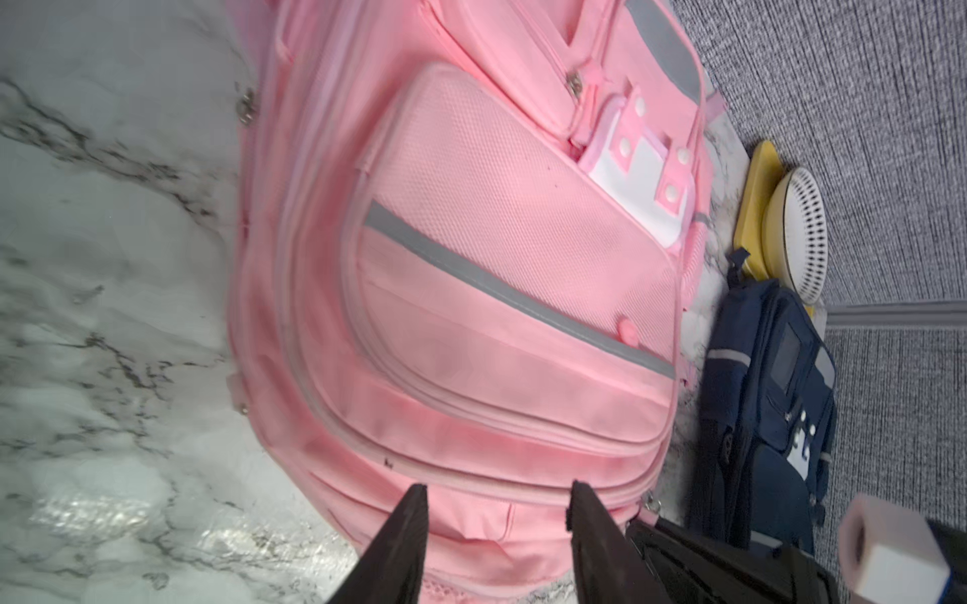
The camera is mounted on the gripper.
**Question:** How far apart are the fingertips and the backpack at (475, 181)? Measure in centimeters.
**Answer:** 11.3 centimeters

**Question:** How far forward of the tool tip is the metal zipper slider at (246, 103), along the tool axis? Measure in centimeters.
**Answer:** 13.3 centimeters

**Question:** Horizontal and vertical move so the jaws point at the metal zipper slider at (246, 103)? Measure in centimeters.
**Answer:** 12.2 centimeters to the left, 9.6 centimeters up

